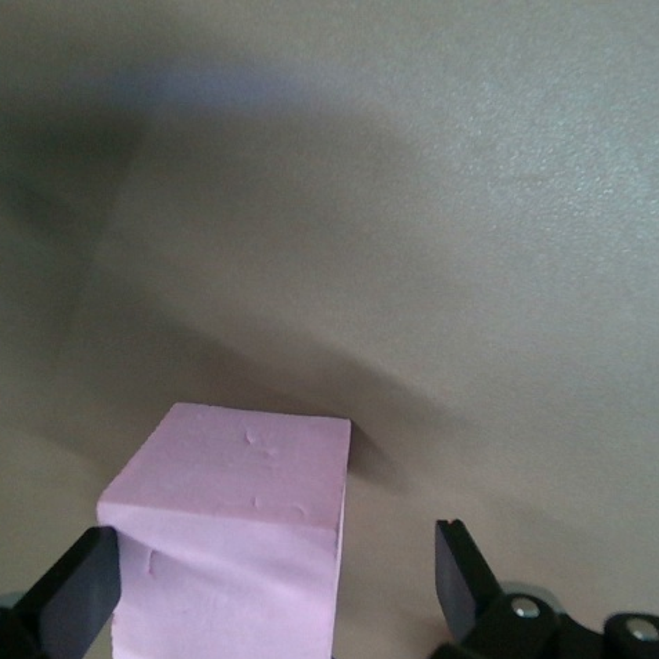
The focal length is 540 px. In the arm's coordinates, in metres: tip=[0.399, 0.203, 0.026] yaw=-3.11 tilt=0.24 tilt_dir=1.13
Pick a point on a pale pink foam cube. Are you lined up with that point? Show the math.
Pale pink foam cube: pixel (230, 540)
Where the gripper would land: (278, 528)
Offset right in the image: about -0.007 m
Offset up in the image: about 0.016 m, ignoring height (the point only appears below the landing spot because of the viewpoint)
Image right, in the arm's axes = (cos(yaw), sin(yaw)) = (cos(-3.11), sin(-3.11)) = (-1.000, -0.032)
Image up, in the arm's axes = (-sin(yaw), cos(yaw)) = (0.032, -1.000)
Move = offset right * image right + offset up * image up = -0.007 * (-1.000, -0.032) + 0.016 * (0.032, -1.000) = (0.008, -0.016) m
New position = tip + move = (0.399, 0.203) + (0.008, -0.016) = (0.407, 0.187) m
Length of the move = sqrt(0.008^2 + (-0.016)^2) = 0.018 m
Lined up (within 0.02 m)? 0.018 < 0.02, so yes
